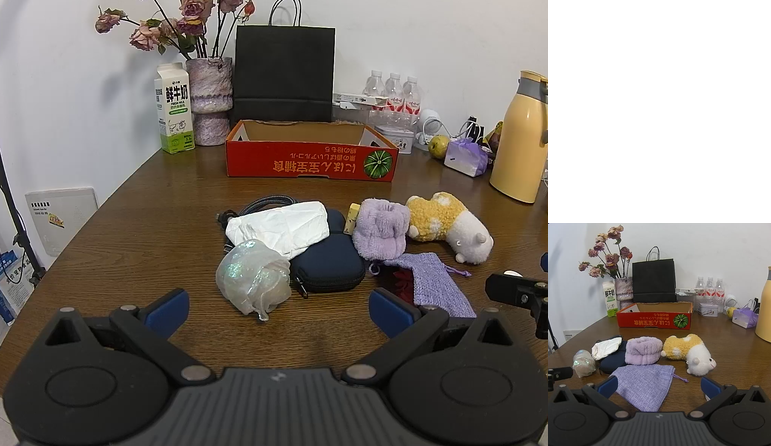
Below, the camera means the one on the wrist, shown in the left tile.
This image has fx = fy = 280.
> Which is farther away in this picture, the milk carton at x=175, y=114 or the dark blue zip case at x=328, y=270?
The milk carton.
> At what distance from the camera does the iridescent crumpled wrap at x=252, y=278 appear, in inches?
8.6 inches.
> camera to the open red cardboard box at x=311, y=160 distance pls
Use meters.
0.508 meters.
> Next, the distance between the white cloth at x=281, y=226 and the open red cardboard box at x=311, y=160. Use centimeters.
24.0 centimeters.
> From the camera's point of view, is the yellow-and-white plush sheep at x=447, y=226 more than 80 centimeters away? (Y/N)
N.
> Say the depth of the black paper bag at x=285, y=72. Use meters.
0.645 meters.
